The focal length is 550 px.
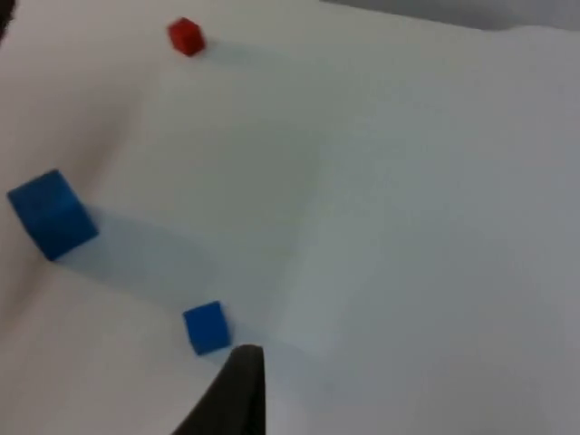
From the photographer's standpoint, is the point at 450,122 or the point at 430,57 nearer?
the point at 450,122

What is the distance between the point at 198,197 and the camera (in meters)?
0.519

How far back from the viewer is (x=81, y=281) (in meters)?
0.472

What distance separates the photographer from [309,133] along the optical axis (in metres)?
0.561

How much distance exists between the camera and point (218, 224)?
19.65 inches

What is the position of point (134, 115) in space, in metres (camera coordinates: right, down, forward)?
(-0.163, -0.125, 0.587)

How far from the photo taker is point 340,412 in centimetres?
39.7

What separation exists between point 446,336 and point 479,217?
0.404 ft

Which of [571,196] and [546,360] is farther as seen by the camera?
[571,196]

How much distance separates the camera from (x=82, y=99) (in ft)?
1.986

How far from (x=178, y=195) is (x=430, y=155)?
244 millimetres

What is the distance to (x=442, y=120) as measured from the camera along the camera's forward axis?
1.846ft

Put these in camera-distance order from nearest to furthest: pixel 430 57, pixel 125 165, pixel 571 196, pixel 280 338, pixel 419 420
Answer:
pixel 419 420, pixel 280 338, pixel 571 196, pixel 125 165, pixel 430 57

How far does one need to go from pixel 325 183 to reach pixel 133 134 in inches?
8.18

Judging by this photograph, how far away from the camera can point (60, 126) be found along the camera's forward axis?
1.911 ft

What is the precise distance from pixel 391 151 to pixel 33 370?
1.202 ft

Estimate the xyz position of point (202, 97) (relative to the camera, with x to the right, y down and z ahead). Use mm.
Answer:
(-94, -147, 600)

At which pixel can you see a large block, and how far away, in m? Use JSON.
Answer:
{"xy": [51, 215], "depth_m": 0.461}
